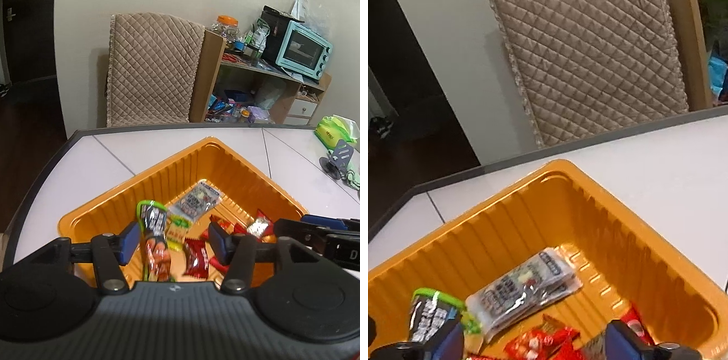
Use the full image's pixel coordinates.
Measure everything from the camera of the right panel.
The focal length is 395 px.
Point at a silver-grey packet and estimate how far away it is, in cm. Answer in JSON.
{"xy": [525, 291], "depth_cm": 29.9}
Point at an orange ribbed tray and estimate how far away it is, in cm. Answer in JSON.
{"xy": [515, 217], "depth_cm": 32.9}
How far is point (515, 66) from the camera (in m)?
0.95
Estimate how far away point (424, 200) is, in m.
0.49
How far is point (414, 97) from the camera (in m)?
2.88
